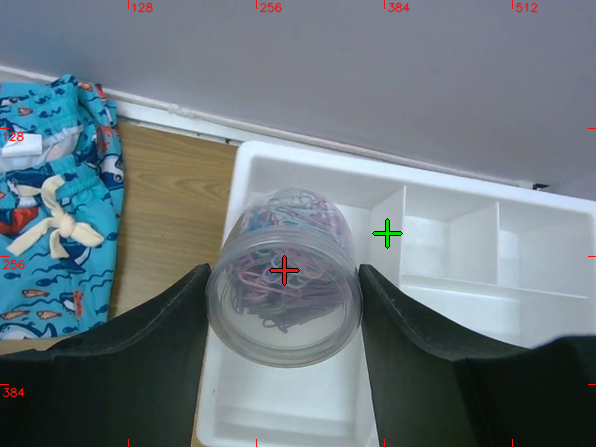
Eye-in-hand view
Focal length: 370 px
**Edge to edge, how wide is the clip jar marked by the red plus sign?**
5.5 cm

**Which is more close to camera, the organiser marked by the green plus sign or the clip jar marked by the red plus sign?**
the clip jar

